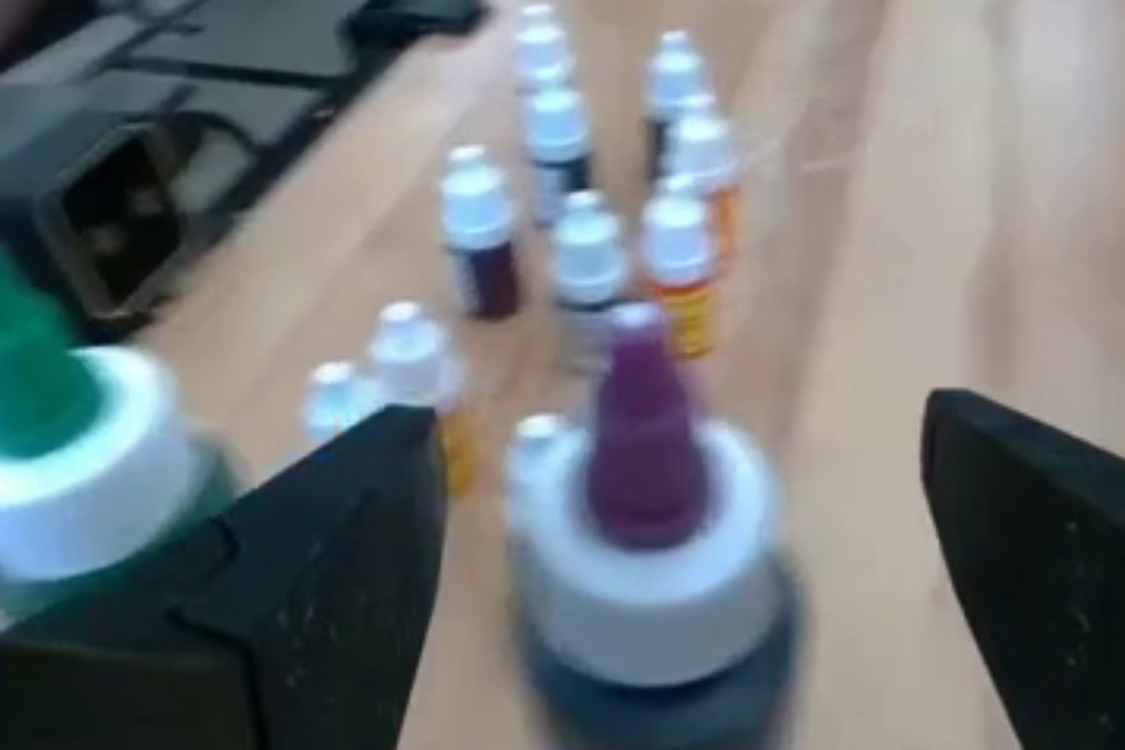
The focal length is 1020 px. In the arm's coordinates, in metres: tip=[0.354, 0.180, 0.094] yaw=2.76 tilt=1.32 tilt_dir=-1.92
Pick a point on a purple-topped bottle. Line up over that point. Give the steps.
Purple-topped bottle: at (644, 534)
Spot straight below the gripper: (695, 486)
Error right in the image ≈ -0.007 m
Error up in the image ≈ -0.001 m
Image right, in the arm's axes = (cos(yaw), sin(yaw)) = (cos(2.76), sin(2.76)) = (-0.928, 0.372)
Image up, in the arm's axes = (-sin(yaw), cos(yaw)) = (-0.372, -0.928)
Move = error right · image right + error up · image up = -0.007 · (-0.928, 0.372) + (-0.001) · (-0.372, -0.928) = (0.007, -0.002) m
Target = tip + move = (0.354, 0.180) + (0.007, -0.002) = (0.361, 0.178) m
Distance to move = √(0.007² + (-0.002)²) = 0.007 m
Already lined up (within 0.02 m)? 0.007 < 0.02, so yes
